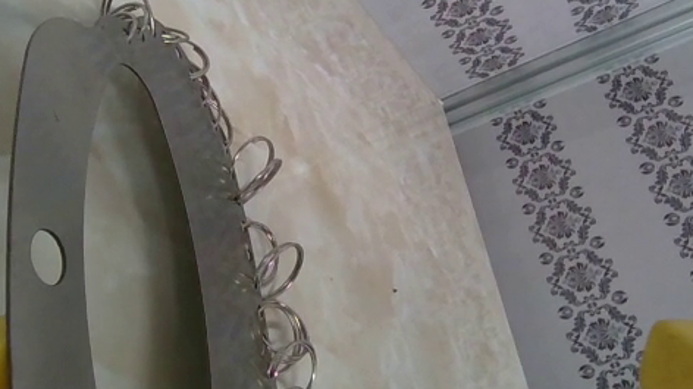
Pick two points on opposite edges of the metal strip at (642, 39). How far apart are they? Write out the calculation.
Actual size ≈ 4.8 cm
Opposite edges: (633, 16), (649, 54)
Size in pixels = sqrt((649 - 633)^2 + (54 - 16)^2) = 41 px
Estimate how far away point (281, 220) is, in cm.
23.4
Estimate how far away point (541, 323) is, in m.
0.61
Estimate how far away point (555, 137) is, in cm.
68.2
